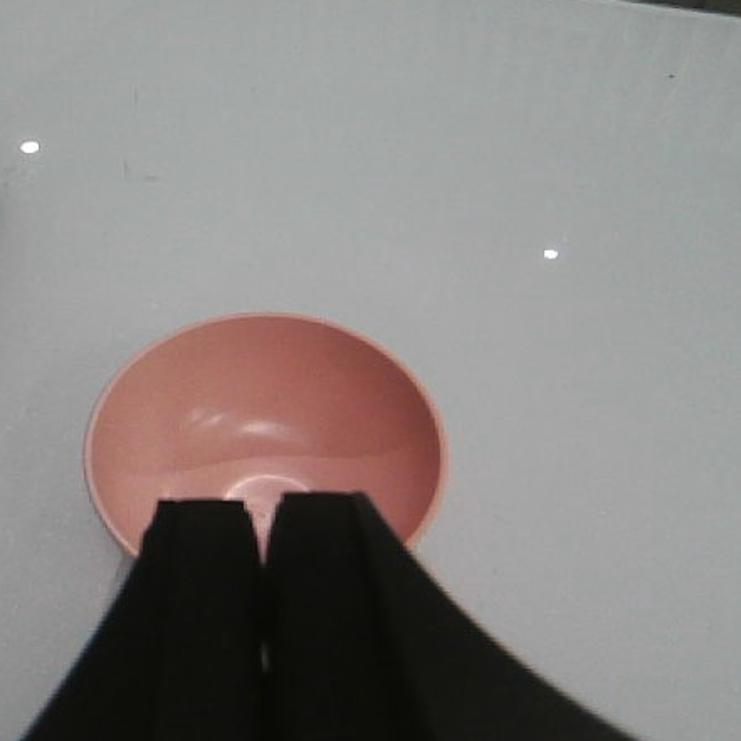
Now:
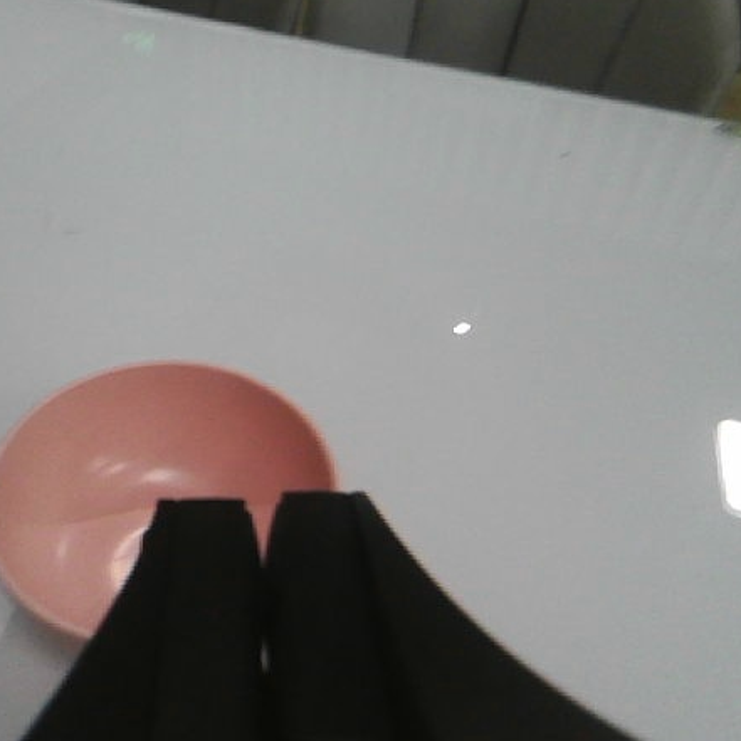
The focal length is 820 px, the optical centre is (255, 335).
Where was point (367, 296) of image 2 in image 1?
[458, 236]
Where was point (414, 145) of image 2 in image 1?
[501, 70]
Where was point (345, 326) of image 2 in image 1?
[436, 269]
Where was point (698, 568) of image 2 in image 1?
out of view
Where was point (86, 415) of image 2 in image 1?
[180, 368]
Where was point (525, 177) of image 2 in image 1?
[623, 101]
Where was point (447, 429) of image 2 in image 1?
[549, 374]
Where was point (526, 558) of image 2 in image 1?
[639, 509]
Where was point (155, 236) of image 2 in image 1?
[235, 179]
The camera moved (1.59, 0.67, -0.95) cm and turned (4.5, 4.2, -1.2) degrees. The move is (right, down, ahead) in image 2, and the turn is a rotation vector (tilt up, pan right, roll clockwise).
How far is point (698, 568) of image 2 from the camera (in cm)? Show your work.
Match in image 1: out of view, so can't triangulate
Depth ≈ 38.6 cm
